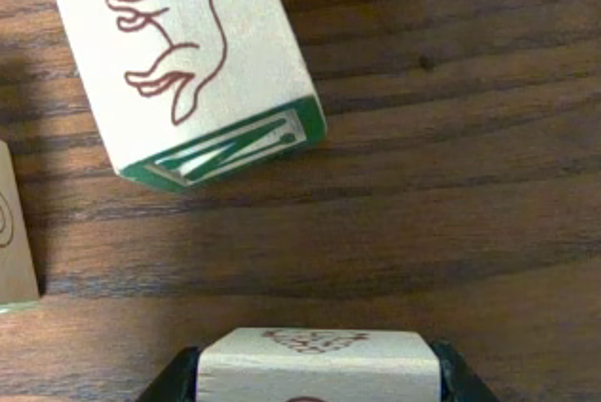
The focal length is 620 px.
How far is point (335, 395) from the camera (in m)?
0.076
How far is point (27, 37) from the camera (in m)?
0.118
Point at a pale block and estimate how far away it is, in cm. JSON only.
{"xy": [318, 397], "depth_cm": 7.6}
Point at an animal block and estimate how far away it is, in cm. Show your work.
Position in the image: (200, 88)
Opposite edges: (90, 94), (285, 19)
Size in pixels = √((285 − 90)² + (94 − 19)²) = 209 px
Actual size ≈ 2.8 cm
Distance from the camera = focal length × actual size ÷ size in pixels = 620 × 2.8 ÷ 209 = 8.3 cm
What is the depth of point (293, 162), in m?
0.110
